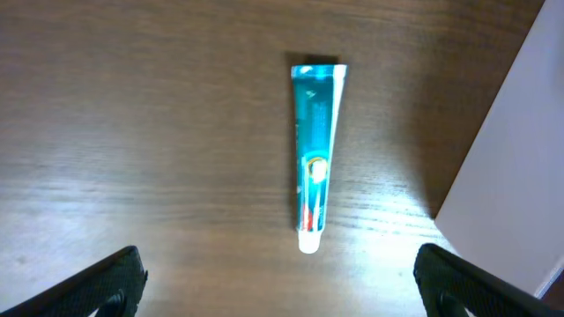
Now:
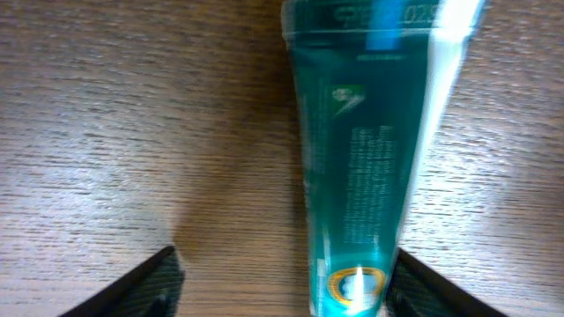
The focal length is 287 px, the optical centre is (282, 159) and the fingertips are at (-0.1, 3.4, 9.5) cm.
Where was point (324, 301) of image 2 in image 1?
[304, 176]
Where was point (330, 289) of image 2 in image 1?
[306, 170]
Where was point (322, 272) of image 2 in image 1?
[302, 160]
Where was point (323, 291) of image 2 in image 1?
[302, 170]
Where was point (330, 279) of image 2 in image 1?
[306, 165]
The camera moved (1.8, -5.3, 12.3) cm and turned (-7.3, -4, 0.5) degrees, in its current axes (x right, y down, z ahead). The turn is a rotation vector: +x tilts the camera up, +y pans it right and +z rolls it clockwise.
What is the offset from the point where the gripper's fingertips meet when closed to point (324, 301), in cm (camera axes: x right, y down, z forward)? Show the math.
In image 1: (304, 176)
Lens distortion: small
Without the rotation = (304, 176) rotated by (7.3, 4, -0.5) degrees = (324, 139)
Parallax in y = 139 − 301 = -162 px
Pixels from centre = 139 − 159 = -20 px
Depth = (focal length × move down − pixels from centre × move ahead) ÷ parallax = (287 × (-5.3) − (-20) × 12.3) ÷ (-162) = (-1521.1 − (-246)) ÷ (-162) = -1275.1 ÷ (-162) = 7.9 cm
Right of the camera = (x − centre x) × depth ÷ focal length = (324 − 282) × 7.9 ÷ 287 = 1.2 cm
Down from the camera = (y − centre y) × depth ÷ focal length = (301 − 159) × 7.9 ÷ 287 = 3.9 cm
From the fingertips = (right, down, depth) − fingertips = (1.2, 3.9, 7.9) − (-0.1, 3.4, 9.5) = (1.3, 0.5, -1.6) cm
Would the fingertips close on that exact spot? yes
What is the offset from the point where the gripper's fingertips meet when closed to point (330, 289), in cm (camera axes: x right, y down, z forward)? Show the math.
In image 1: (306, 170)
Lens distortion: small
Without the rotation = (306, 170) rotated by (7.3, 4, -0.5) degrees = (326, 133)
Parallax in y = 133 − 289 = -156 px
Pixels from centre = 133 − 159 = -26 px
Depth = (focal length × move down − pixels from centre × move ahead) ÷ parallax = (287 × (-5.3) − (-26) × 12.3) ÷ (-156) = (-1521.1 − (-319.8)) ÷ (-156) = -1201.3 ÷ (-156) = 7.7 cm
Right of the camera = (x − centre x) × depth ÷ focal length = (330 − 282) × 7.7 ÷ 287 = 1.3 cm
Down from the camera = (y − centre y) × depth ÷ focal length = (289 − 159) × 7.7 ÷ 287 = 3.5 cm
From the fingertips = (right, down, depth) − fingertips = (1.3, 3.5, 7.7) − (-0.1, 3.4, 9.5) = (1.4, 0.1, -1.8) cm
Would the fingertips close on that exact spot? yes
